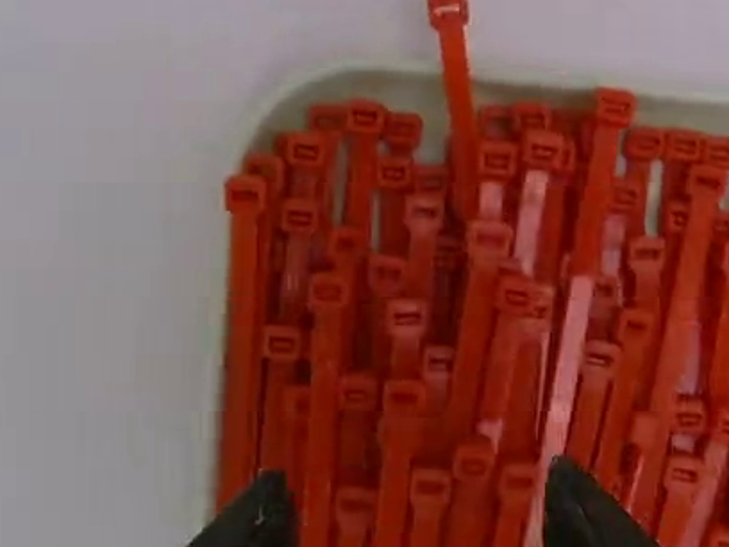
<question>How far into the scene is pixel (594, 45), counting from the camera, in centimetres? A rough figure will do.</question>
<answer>17 cm.</answer>
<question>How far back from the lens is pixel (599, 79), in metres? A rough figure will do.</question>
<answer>0.17 m.</answer>
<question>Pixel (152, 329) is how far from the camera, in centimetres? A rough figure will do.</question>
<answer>18 cm.</answer>
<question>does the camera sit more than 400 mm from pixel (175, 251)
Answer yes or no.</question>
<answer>No.</answer>
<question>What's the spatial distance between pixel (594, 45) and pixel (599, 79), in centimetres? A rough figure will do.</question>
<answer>1 cm.</answer>
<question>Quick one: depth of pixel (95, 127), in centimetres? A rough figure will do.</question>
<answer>18 cm.</answer>
